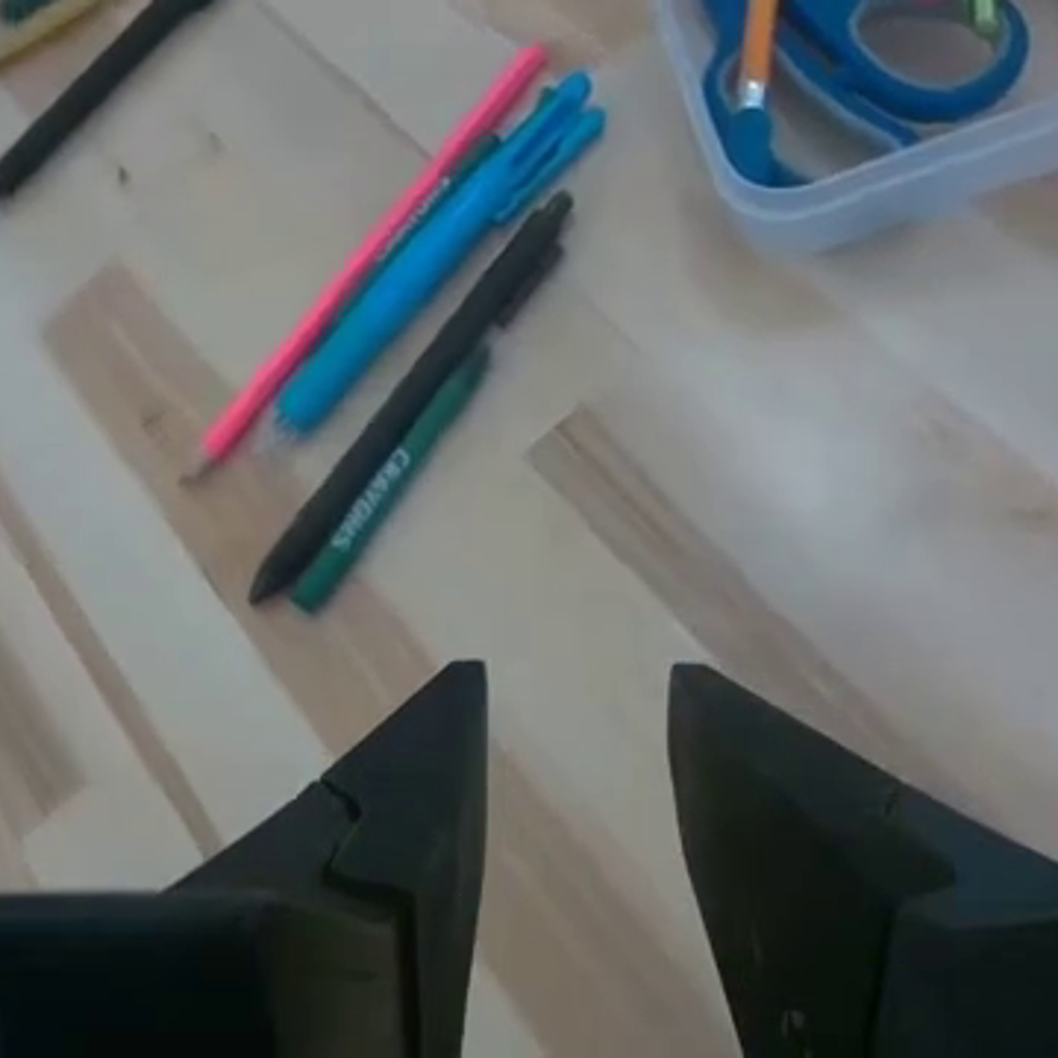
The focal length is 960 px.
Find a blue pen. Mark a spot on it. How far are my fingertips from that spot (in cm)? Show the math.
Where the fingertips would meet: at (580, 698), depth ≈ 10.9 cm
Blue pen: at (559, 130), depth ≈ 27.6 cm
Ahead = object depth - fingertip depth = 27.6 - 10.9 = 16.7 cm
Right of the fingertips ≈ 1.0 cm
Down from the fingertips ≈ -13.5 cm
Straight-line distance = √(ahead² + right² + down²) = √(16.7² + 1.0² + (-13.5)²) = 21.5 cm
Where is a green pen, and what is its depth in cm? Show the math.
Location: (339, 556)
Edges: (302, 606), (486, 347)
Span in pixels = √((486 - 302)² + (606 - 347)²) = 318 px
Actual span ≈ 8.7 cm
Depth = focal length · actual span / span in pixels = 960 · 8.7 / 318 = 26.3 cm
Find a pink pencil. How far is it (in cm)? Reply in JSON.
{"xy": [254, 398], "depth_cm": 28.0}
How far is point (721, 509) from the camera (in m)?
0.243
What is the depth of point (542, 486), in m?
0.256
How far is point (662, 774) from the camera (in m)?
0.228
